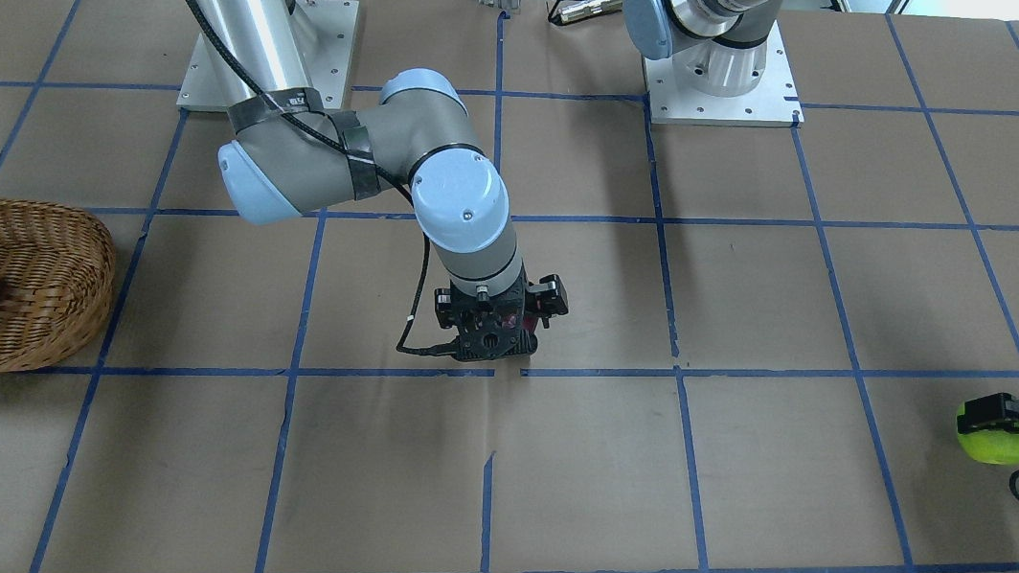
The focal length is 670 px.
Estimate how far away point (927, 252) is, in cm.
98.3
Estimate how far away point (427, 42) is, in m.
1.147
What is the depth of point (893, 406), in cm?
85.8
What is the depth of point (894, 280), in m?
0.947
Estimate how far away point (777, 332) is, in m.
0.902
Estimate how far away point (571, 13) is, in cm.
117.3
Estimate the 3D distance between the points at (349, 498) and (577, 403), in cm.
29.2
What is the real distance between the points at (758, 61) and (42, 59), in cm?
116.8
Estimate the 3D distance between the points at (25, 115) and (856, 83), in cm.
134.8
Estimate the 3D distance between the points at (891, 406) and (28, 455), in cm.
104.8
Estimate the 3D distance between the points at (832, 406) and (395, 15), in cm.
93.9
